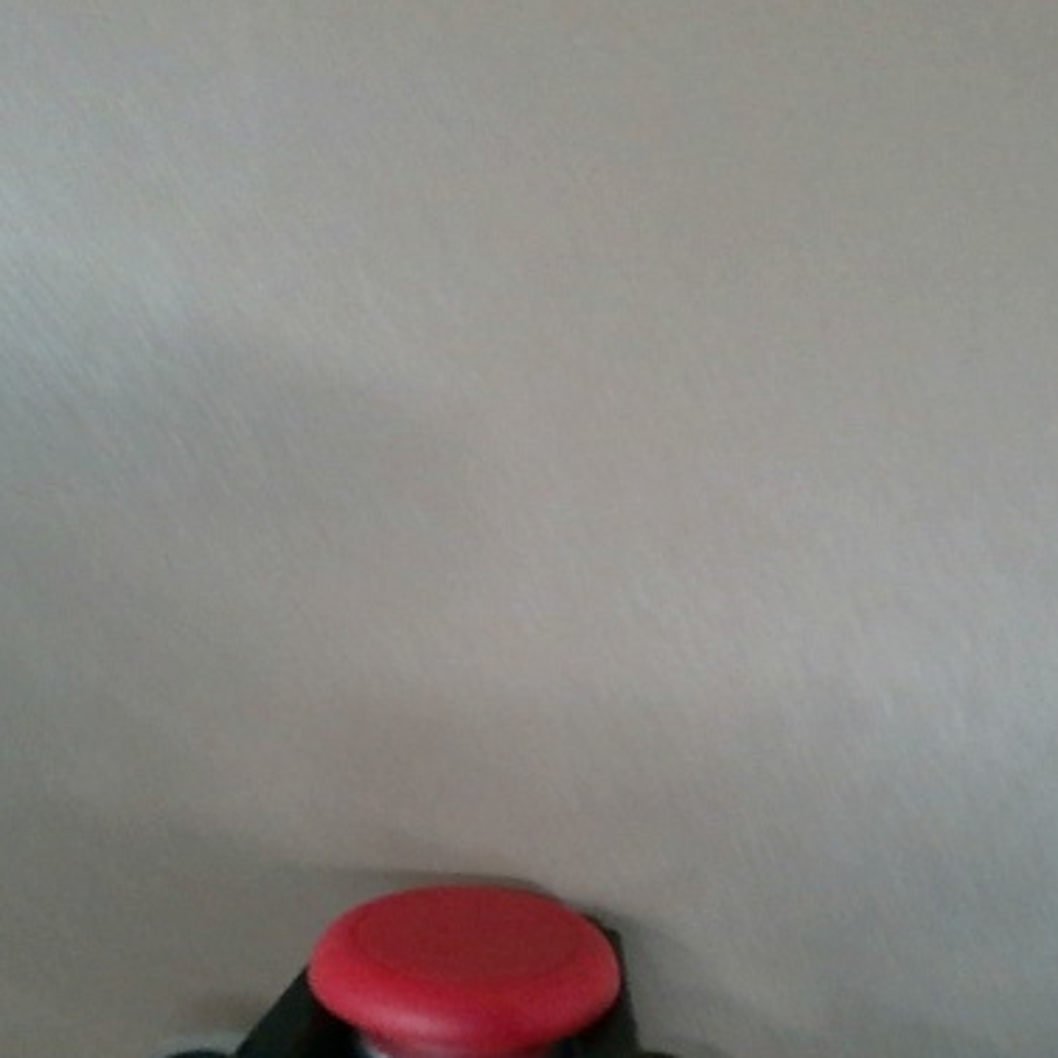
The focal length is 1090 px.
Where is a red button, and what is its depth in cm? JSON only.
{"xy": [456, 978], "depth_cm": 12.6}
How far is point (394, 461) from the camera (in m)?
0.150
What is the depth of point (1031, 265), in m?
0.151
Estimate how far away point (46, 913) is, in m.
0.151
